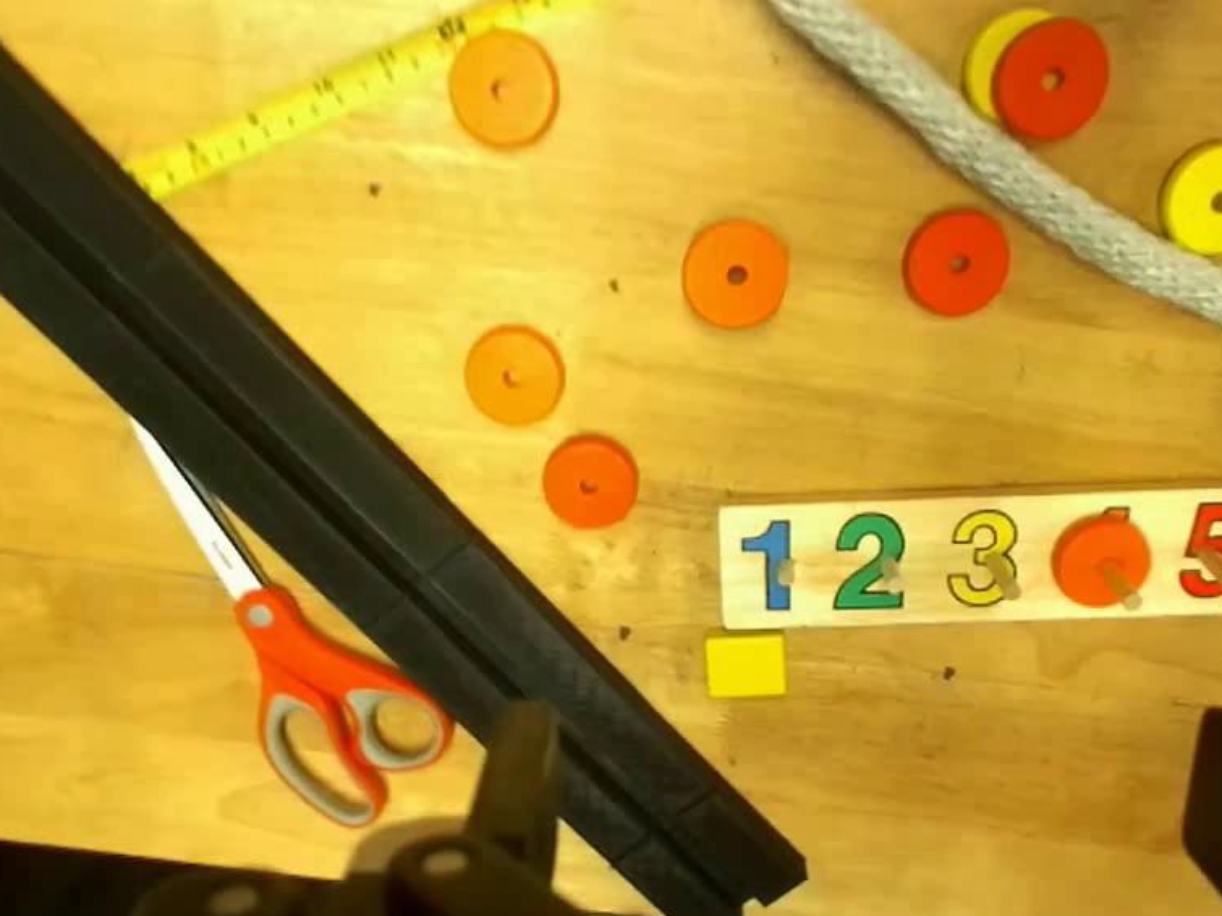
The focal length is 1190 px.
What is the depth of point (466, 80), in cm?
40.9
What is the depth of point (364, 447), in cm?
45.6
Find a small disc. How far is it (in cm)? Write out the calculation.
Location: (1081, 559)
Opposite edges: (1054, 580), (1148, 546)
Span in the image = sqrt((1148 - 1054)^2 + (580 - 546)^2) = 100 px
True span: about 3.8 cm
Distance from the camera = focal length * true span / span in the image = 1190 * 3.8 / 100 = 45.2 cm
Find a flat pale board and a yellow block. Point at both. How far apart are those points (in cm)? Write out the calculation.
Flat pale board: at (923, 534), depth: about 46.5 cm
Yellow block: at (746, 664), depth: about 49.4 cm
Difference across the image: about 8.5 cm
Depth difference = 49.4 - 46.5 = 2.9 cm
Distance = sqrt(difference across the image^2 + depth difference^2) = sqrt(8.5^2 + 2.9^2) = 9.0 cm
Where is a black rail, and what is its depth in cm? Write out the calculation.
Location: (297, 436)
Opposite edges: (206, 491), (319, 371)
Span in the image = sqrt((319 - 206)^2 + (491 - 371)^2) = 165 px
True span: about 6.6 cm
Distance from the camera = focal length * true span / span in the image = 1190 * 6.6 / 165 = 47.6 cm
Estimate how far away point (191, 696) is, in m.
0.520
